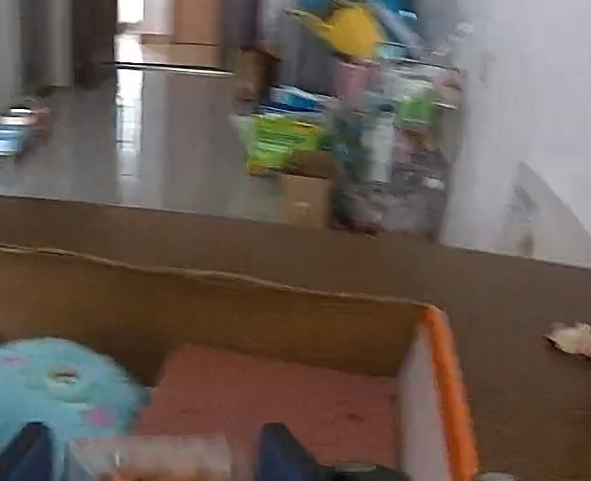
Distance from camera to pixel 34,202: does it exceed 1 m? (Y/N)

N

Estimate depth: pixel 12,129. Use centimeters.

Depth: 273.9 cm.

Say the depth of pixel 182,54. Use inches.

Its depth is about 186.5 in.

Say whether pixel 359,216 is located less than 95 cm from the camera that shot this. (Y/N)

N

